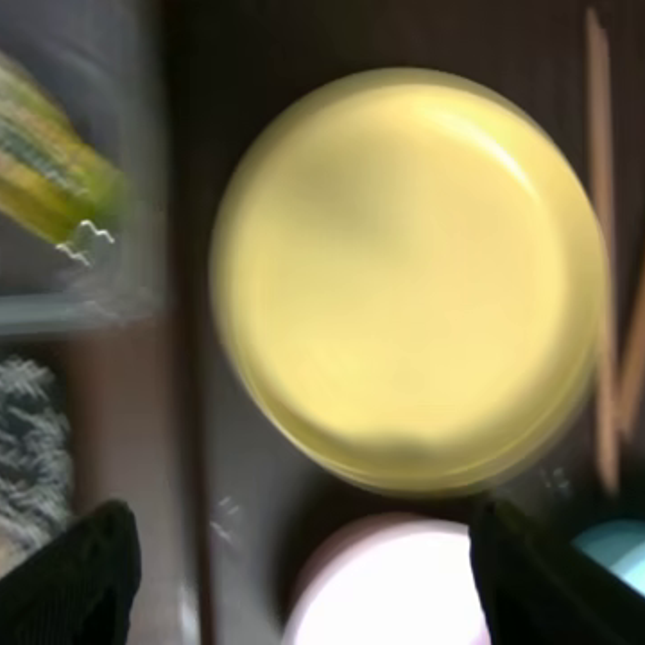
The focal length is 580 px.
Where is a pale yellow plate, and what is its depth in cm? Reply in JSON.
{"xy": [409, 257], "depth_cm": 28.0}
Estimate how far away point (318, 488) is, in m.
0.275
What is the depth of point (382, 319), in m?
0.278
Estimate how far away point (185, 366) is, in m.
0.263
